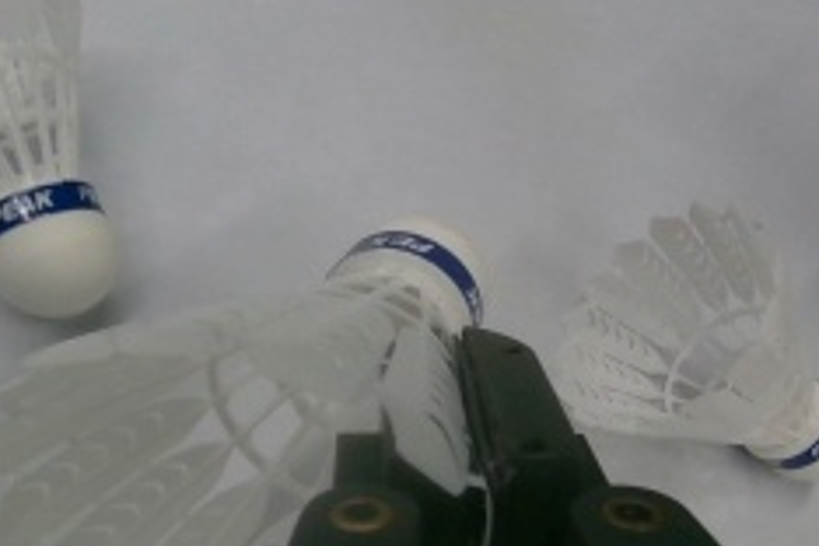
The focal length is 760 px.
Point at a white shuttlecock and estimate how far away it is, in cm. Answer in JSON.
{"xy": [680, 365], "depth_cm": 21.3}
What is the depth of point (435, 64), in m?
0.24
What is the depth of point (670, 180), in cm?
26.2
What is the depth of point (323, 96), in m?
0.22
